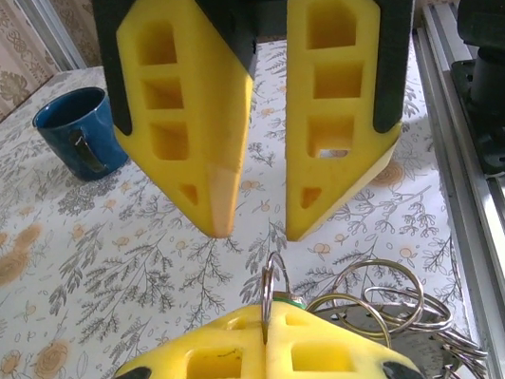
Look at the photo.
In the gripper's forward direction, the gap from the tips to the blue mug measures 33.0 cm.
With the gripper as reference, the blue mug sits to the left.
